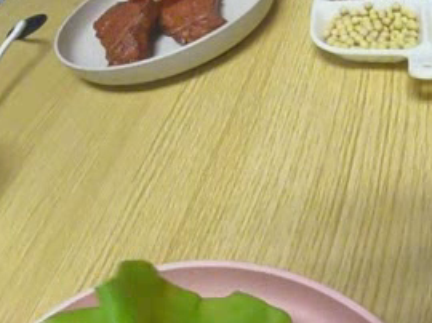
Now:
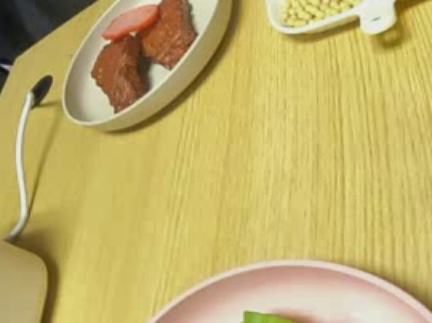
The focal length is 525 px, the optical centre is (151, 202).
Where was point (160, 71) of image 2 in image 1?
[171, 43]
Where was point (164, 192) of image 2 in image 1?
[133, 161]
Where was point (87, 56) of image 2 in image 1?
[96, 6]
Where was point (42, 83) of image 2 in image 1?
[34, 20]
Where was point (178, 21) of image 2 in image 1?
[207, 3]
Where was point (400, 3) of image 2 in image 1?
out of view
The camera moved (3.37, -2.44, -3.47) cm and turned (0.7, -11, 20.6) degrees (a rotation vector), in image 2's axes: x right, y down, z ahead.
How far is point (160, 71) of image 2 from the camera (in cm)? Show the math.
Same point in image 1: (171, 43)
Lens distortion: too large to triangulate
Depth ~ 44.2 cm
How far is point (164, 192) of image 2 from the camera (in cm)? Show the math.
Same point in image 1: (133, 161)
Lens distortion: too large to triangulate
Depth ~ 37.4 cm
